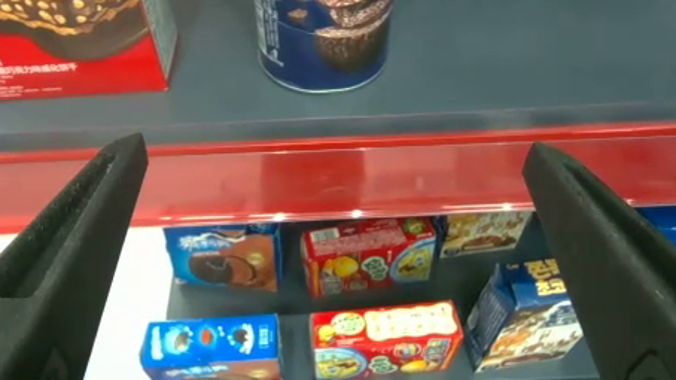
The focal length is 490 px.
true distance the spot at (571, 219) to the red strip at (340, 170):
4.7 inches
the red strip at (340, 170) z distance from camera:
8.6 inches
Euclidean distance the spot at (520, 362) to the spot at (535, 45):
14.7 inches
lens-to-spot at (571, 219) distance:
4.4 inches
